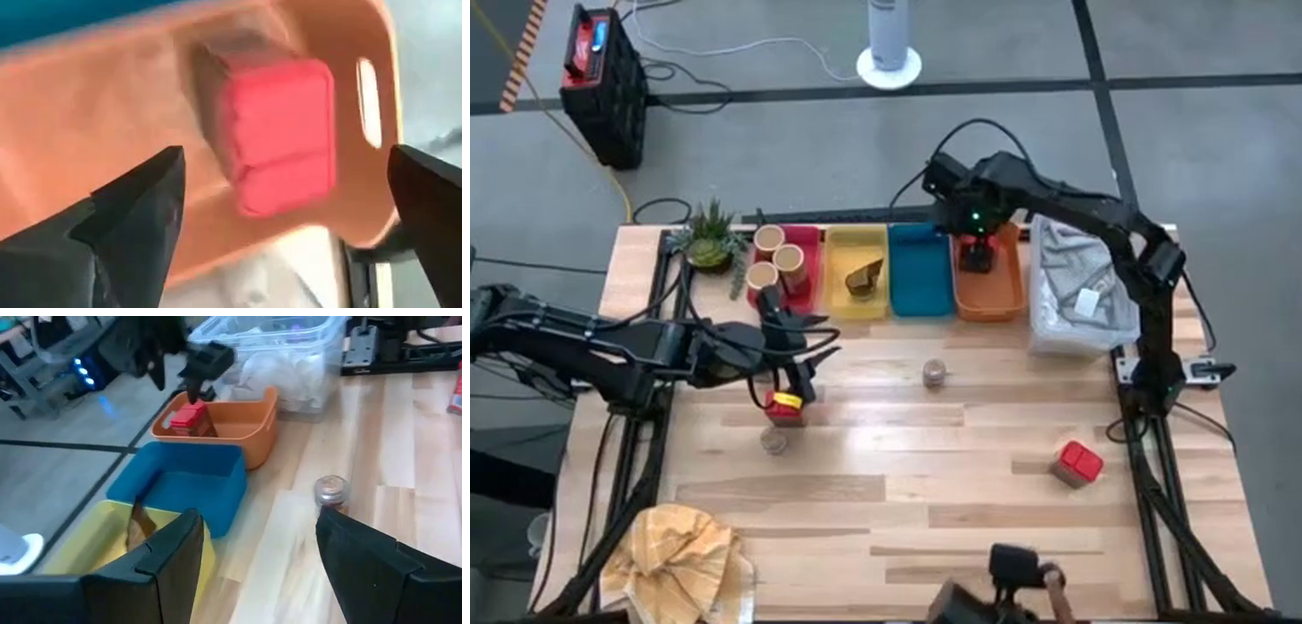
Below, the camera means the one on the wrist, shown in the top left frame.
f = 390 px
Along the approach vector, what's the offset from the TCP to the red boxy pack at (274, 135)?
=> 49 mm.
